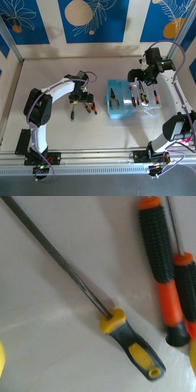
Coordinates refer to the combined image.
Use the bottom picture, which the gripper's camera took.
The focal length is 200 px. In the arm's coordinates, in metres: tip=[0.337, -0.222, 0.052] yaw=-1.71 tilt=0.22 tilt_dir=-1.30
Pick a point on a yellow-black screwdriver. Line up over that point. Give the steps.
Yellow-black screwdriver: at (133, 345)
Where the gripper would land: (86, 314)
Error right in the picture ≈ 0.028 m
Error up in the picture ≈ -0.018 m
Picture right, in the arm's axes = (cos(yaw), sin(yaw)) = (cos(-1.71), sin(-1.71)) = (-0.139, -0.990)
Picture up, in the arm's axes = (-sin(yaw), cos(yaw)) = (0.990, -0.139)
Move = error right × picture right + error up × picture up = 0.028 × (-0.139, -0.990) + (-0.018) × (0.990, -0.139) = (-0.022, -0.025) m
Target = tip + move = (0.337, -0.222) + (-0.022, -0.025) = (0.315, -0.247) m
Length of the move = √((-0.022)² + (-0.025)²) = 0.033 m
Lined up already (within 0.02 m)? 0.033 ≥ 0.02, so no
